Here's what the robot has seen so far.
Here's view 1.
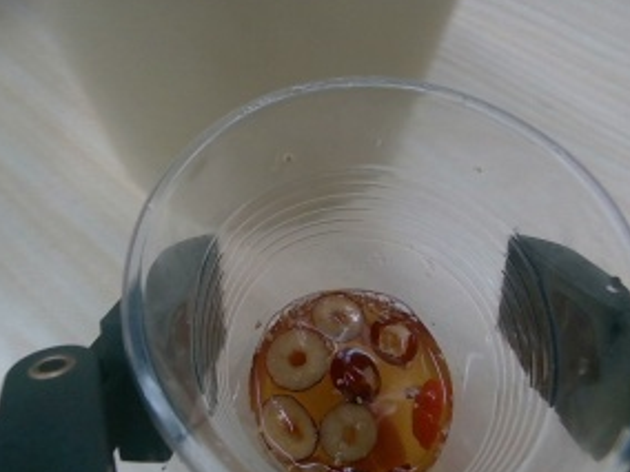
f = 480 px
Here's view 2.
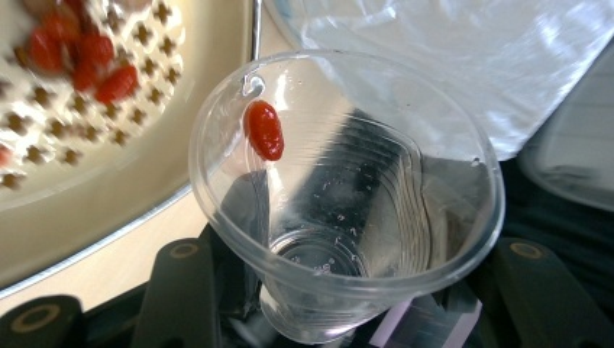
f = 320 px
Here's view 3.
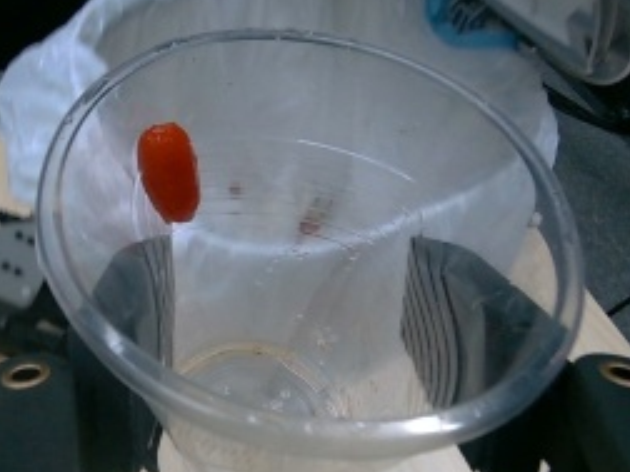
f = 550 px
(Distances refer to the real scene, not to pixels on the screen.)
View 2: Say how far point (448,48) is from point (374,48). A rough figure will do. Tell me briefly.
5 cm
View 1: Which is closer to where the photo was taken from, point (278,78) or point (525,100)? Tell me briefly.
Point (278,78), it seems.
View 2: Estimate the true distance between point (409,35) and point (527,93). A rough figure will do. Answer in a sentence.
They're about 7 cm apart.
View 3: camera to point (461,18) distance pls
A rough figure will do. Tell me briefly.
Looks like 29 cm.
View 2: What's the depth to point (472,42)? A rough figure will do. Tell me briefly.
16 cm.
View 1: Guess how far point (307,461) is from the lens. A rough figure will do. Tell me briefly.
Depth: 9 cm.
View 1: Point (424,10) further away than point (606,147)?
no
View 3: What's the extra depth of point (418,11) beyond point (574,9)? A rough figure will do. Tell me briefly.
Roughly 7 cm farther from the camera.
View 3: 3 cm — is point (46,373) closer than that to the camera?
no
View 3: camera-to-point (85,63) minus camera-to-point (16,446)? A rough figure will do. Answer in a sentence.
Point (85,63) is farther by 17 cm.
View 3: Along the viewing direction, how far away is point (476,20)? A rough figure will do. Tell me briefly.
28 cm or so.
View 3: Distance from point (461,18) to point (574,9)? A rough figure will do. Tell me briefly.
roughly 7 cm
